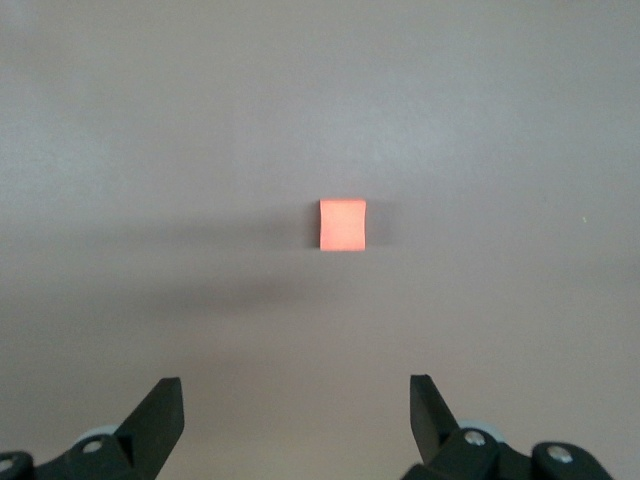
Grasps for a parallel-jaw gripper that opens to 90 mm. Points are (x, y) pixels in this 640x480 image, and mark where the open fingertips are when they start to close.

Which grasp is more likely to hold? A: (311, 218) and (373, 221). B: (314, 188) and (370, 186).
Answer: A

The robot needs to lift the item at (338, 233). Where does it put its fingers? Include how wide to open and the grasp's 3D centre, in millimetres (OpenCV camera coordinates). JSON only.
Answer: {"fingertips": [[314, 223], [369, 223]], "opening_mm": 77, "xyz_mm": [27, -26, 541]}

